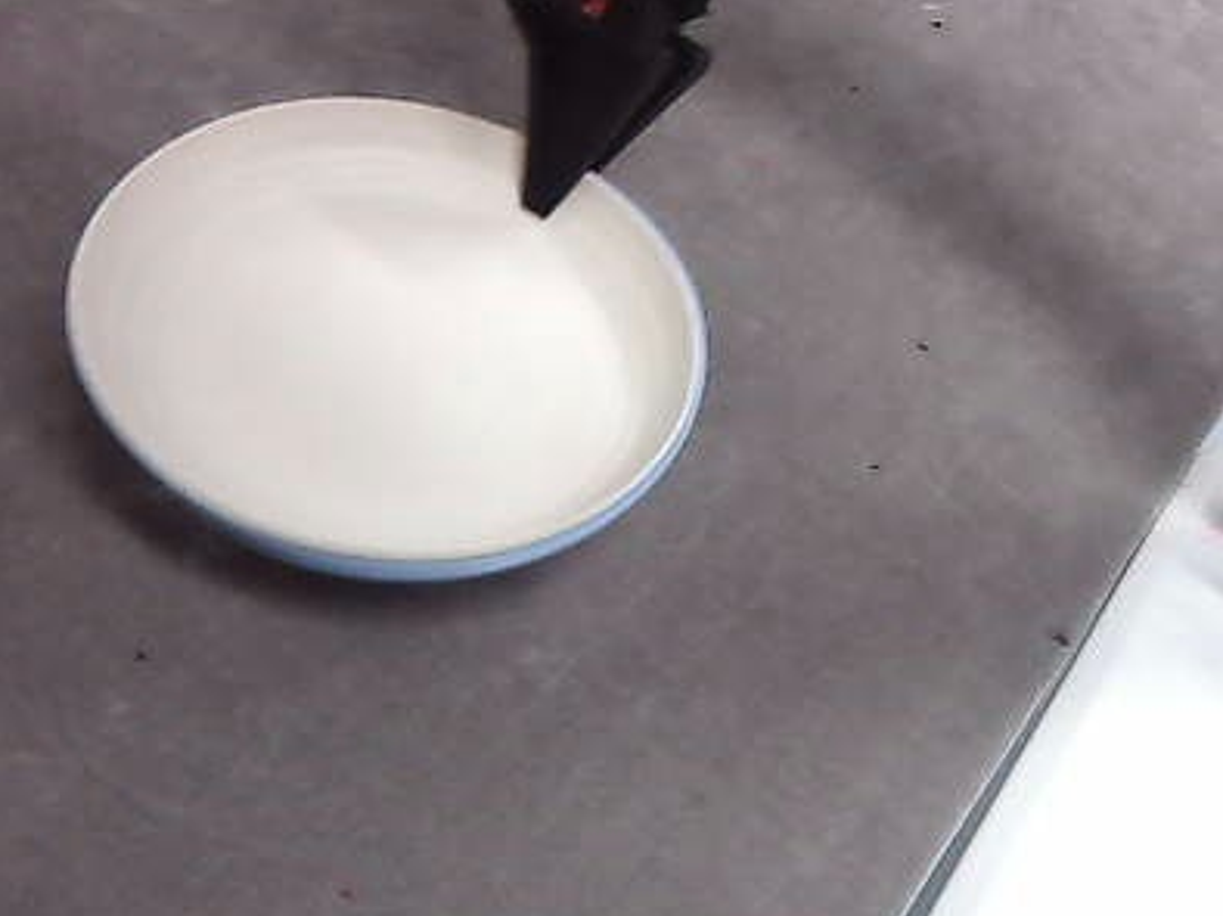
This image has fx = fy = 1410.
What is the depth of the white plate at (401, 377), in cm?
49.2
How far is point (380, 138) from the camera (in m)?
0.560
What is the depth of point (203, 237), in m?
0.521
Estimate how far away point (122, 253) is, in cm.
50.0
